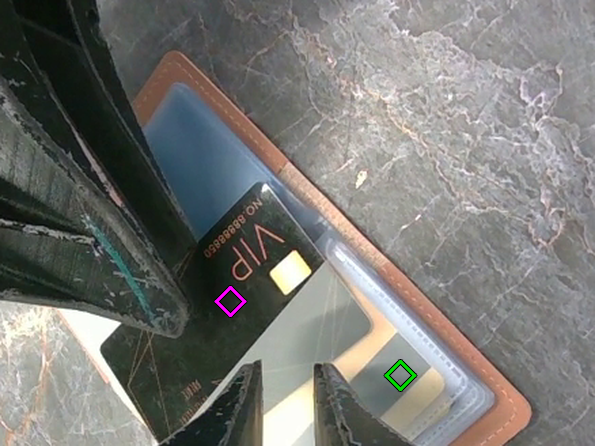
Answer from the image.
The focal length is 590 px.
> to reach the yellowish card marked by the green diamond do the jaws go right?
Yes
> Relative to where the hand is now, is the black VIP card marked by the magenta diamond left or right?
Left
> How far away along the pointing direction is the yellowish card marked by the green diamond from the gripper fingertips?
0.3 inches
